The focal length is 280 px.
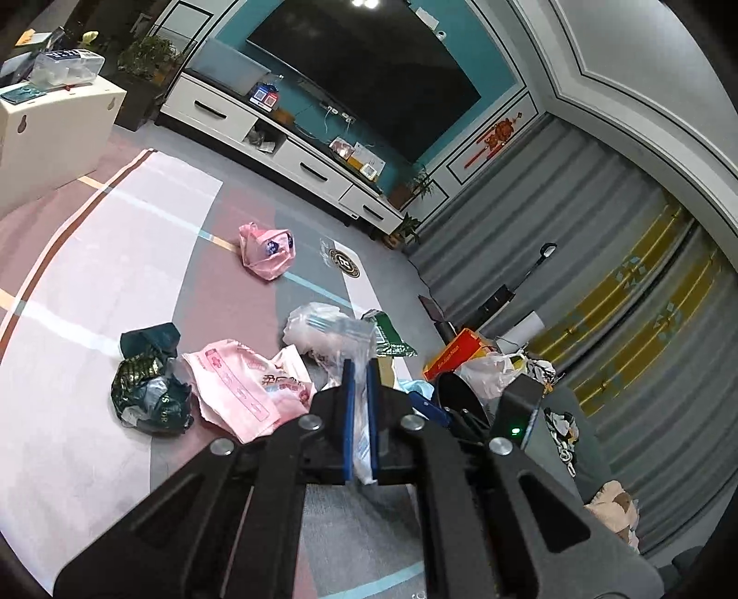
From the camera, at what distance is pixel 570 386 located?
1493mm

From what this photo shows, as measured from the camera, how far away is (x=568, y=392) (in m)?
1.277

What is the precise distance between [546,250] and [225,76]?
7.780 ft

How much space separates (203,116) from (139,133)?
0.409m

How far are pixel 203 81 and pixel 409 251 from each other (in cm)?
251.6

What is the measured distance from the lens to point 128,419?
13.2 centimetres

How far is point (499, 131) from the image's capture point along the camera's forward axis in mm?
2171

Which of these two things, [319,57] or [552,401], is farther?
[319,57]

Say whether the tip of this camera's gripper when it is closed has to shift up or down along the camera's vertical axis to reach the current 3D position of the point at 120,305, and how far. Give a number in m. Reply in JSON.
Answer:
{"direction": "up", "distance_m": 0.027}

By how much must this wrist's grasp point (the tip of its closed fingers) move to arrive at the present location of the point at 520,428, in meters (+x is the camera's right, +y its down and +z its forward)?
(0.116, 0.059, 0.030)

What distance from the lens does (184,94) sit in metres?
1.099

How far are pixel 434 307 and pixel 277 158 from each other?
174.6cm

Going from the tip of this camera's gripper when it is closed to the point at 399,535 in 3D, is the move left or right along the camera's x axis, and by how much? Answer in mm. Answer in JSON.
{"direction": "right", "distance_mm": 45}

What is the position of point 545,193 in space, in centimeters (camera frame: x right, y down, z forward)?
(168.7, -92.8, 202.0)

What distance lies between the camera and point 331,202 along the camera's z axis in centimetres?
202.7

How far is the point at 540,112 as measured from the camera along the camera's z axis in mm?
2051

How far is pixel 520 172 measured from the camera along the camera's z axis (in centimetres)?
224.2

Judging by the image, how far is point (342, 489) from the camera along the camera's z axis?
0.763 ft

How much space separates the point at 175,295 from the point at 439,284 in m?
2.593

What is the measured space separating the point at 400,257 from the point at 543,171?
5.608 feet

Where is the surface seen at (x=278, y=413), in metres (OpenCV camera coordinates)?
(-0.057, 0.084, 0.188)

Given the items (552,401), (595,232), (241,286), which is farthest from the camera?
(595,232)

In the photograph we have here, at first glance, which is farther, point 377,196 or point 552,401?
point 377,196

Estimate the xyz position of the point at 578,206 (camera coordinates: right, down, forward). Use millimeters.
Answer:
(1862, -767, 1769)

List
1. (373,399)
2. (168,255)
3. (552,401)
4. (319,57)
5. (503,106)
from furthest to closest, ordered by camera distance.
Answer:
(503,106) > (319,57) > (552,401) > (168,255) > (373,399)

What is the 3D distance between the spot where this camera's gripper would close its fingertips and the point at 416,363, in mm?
1459

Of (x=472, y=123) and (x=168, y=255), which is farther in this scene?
(x=472, y=123)
